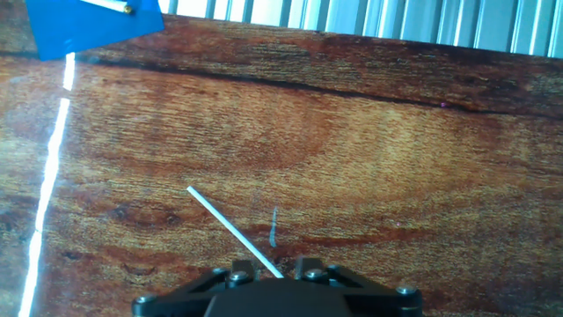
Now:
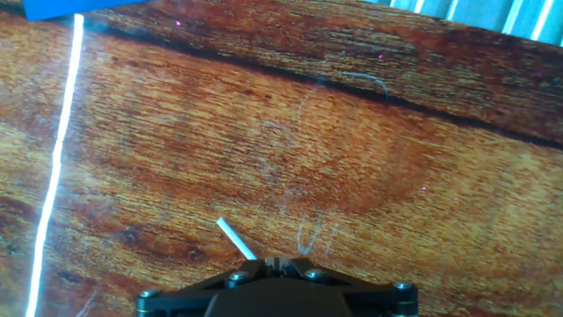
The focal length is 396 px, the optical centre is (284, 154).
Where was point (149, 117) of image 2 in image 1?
[131, 118]
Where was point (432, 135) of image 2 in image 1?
[328, 105]
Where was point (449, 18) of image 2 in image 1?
[325, 31]
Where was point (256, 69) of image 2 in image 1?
[205, 76]
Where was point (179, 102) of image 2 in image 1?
[152, 105]
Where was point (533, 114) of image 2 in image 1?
[389, 83]
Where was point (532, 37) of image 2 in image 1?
[379, 36]
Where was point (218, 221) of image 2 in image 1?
[188, 189]
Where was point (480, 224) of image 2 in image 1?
[372, 162]
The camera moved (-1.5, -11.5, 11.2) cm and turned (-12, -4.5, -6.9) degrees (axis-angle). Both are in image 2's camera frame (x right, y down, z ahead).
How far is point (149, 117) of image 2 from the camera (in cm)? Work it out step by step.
Match in image 1: (131, 118)
Lens distortion: small
Without the rotation = (131, 118) rotated by (12, 4.5, 6.9) degrees = (170, 17)
Shift in y = 17 − 117 = -100 px
Pixels from centre = 17 − 154 = -137 px
Depth = (focal length × move down − pixels from centre × move ahead) / shift = (396 × (-11.5) − (-137) × 11.2) / (-100) = (-4554 − (-1534.4)) / (-100) = -3019.6 / (-100) = 30.2 cm
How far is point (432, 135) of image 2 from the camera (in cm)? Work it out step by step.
Match in image 1: (328, 105)
Lens distortion: small
Without the rotation = (328, 105) rotated by (12, 4.5, 6.9) degrees = (374, 24)
Shift in y = 24 − 135 = -111 px
Pixels from centre = 24 − 154 = -130 px
Depth = (focal length × move down − pixels from centre × move ahead) / shift = (396 × (-11.5) − (-130) × 11.2) / (-111) = (-4554 − (-1456)) / (-111) = -3098 / (-111) = 27.9 cm
